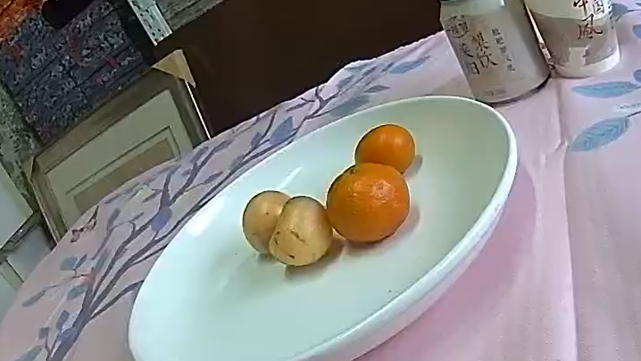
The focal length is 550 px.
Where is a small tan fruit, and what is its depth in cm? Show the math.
Position in the image: (262, 213)
Edges: (251, 244), (271, 190)
Apparent size = sqrt((271 - 251)^2 + (244 - 190)^2) = 58 px
Real size: about 3.6 cm
Depth = focal length * real size / apparent size = 550 * 3.6 / 58 = 34.1 cm
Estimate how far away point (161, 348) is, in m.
0.293
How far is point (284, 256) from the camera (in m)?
0.310
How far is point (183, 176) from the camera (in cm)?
60.1
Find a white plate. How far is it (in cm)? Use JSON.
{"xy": [222, 317], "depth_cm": 32.7}
